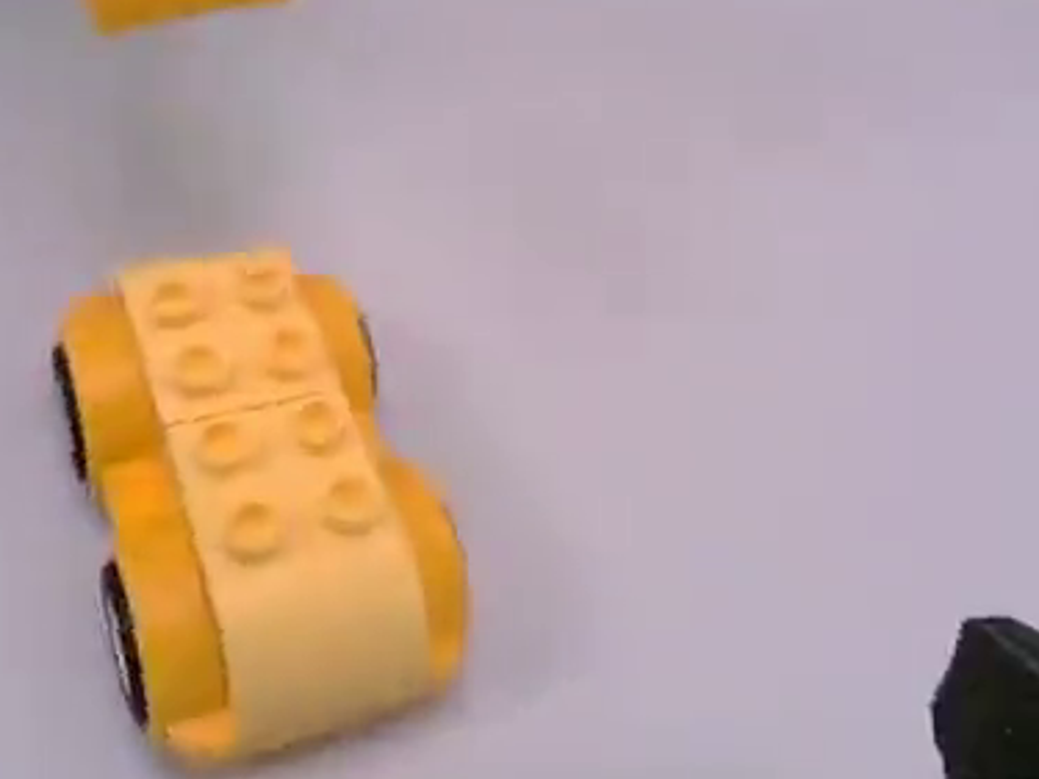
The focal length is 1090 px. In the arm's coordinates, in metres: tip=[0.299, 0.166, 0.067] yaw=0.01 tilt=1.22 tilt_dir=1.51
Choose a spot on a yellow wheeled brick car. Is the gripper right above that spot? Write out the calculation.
Yellow wheeled brick car: at (278, 541)
Spot straight below the gripper: below the image
Error right in the image ≈ -0.012 m
Error up in the image ≈ 0.051 m
Image right, in the arm's axes = (cos(yaw), sin(yaw)) = (cos(0.01), sin(0.01)) = (1.000, 0.010)
Image up, in the arm's axes = (-sin(yaw), cos(yaw)) = (-0.010, 1.000)
Move = error right × image right + error up × image up = -0.012 × (1.000, 0.010) + 0.051 × (-0.010, 1.000) = (-0.013, 0.051) m
New position = tip + move = (0.299, 0.166) + (-0.013, 0.051) = (0.286, 0.217) m
Length of the move = √((-0.013)² + 0.051²) = 0.053 m
Lined up (within 0.02 m)? 0.053 ≥ 0.02, so no
